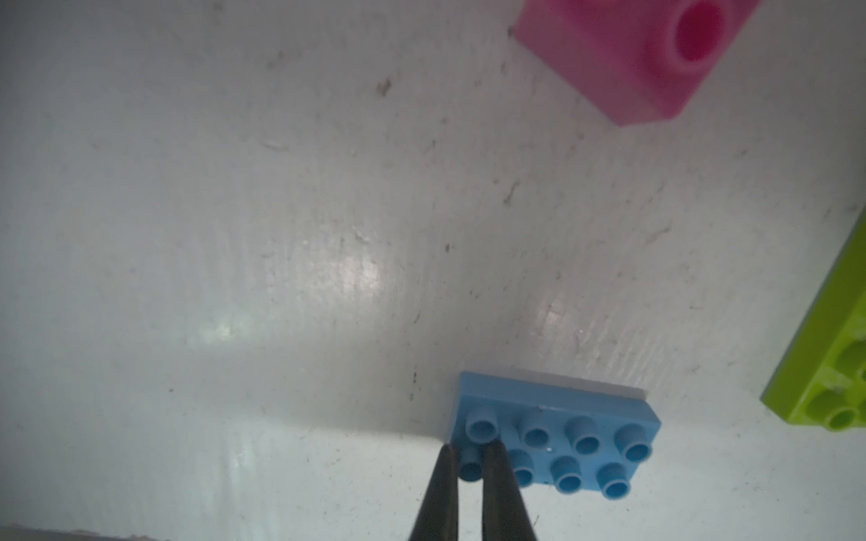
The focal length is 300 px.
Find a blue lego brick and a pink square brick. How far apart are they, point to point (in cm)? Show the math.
Blue lego brick: pixel (575, 436), depth ≈ 8.5 cm
Pink square brick: pixel (636, 53), depth ≈ 5.2 cm
Difference in the image plane ≈ 7.8 cm
Depth difference = 8.5 - 5.2 = 3.3 cm
Distance = √(difference in the image plane² + depth difference²) = √(7.8² + 3.3²) = 8.5 cm
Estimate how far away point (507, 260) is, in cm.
8.0
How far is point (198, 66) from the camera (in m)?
0.063
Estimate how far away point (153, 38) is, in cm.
6.1
